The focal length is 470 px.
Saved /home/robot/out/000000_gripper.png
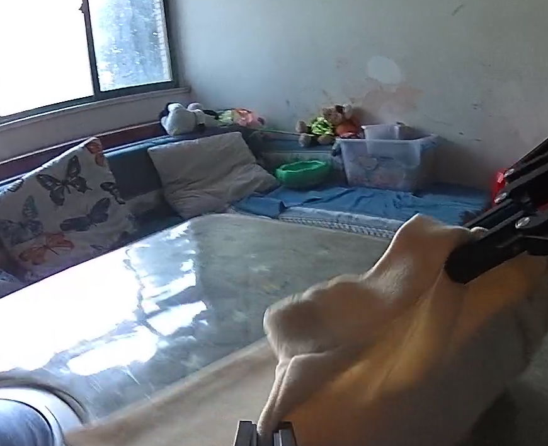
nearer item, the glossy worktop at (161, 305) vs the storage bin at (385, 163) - the glossy worktop
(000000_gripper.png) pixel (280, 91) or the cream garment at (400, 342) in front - the cream garment at (400, 342)
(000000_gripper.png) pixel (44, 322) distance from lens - 0.49 m
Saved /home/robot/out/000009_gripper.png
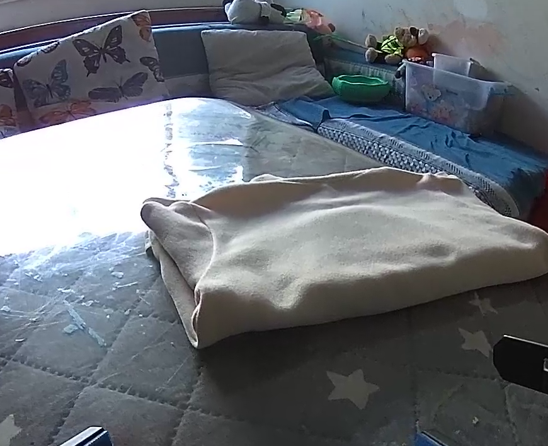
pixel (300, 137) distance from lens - 0.54 m
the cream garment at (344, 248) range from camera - 0.27 m
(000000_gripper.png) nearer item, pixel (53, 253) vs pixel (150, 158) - pixel (53, 253)
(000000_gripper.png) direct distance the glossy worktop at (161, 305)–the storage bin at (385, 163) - 1.78 m
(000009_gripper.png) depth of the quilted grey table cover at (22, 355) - 0.21 m
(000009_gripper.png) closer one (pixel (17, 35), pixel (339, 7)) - pixel (17, 35)
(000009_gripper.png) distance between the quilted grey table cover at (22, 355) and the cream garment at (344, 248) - 0.19 m
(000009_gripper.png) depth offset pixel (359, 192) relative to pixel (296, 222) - 0.06 m
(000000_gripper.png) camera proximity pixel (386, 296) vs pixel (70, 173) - pixel (386, 296)
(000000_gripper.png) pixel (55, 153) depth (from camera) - 2.22 m
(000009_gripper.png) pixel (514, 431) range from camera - 0.18 m
